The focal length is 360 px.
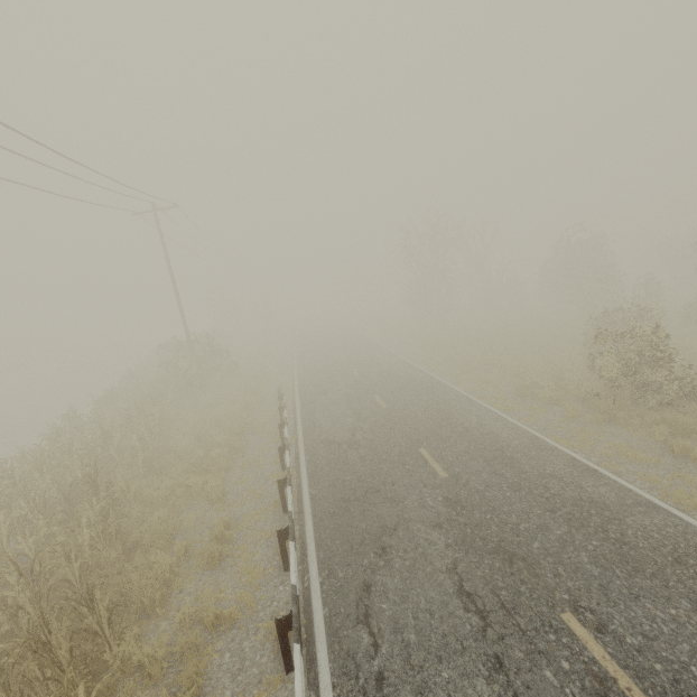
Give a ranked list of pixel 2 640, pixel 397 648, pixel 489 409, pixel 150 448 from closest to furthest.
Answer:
pixel 397 648 < pixel 2 640 < pixel 489 409 < pixel 150 448

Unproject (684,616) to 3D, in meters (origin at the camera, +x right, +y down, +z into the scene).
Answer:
(4.76, 3.81, 5.09)

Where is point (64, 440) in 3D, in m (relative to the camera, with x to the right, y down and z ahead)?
(-11.62, 3.79, 14.71)

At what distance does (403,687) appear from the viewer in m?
4.80

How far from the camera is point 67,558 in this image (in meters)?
7.22

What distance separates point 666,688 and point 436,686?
2.71 metres

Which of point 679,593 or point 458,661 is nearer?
point 458,661

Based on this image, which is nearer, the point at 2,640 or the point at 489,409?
the point at 2,640

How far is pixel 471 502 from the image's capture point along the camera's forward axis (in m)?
8.20

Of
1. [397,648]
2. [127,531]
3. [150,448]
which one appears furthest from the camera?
[150,448]

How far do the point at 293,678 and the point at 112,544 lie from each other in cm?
558

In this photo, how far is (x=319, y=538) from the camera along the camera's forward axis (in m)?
7.95

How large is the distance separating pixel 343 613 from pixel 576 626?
350 cm

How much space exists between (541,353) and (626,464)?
11.9m

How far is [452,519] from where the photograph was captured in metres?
7.76

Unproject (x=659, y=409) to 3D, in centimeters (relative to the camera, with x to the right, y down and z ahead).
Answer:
(1043, 206, 1202)

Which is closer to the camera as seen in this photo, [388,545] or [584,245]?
[388,545]

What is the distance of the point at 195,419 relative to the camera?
17.6m

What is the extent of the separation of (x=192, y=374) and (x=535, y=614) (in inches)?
831

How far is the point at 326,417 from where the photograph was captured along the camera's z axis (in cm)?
1508

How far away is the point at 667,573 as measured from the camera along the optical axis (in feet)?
19.1

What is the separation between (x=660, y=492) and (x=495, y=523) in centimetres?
390
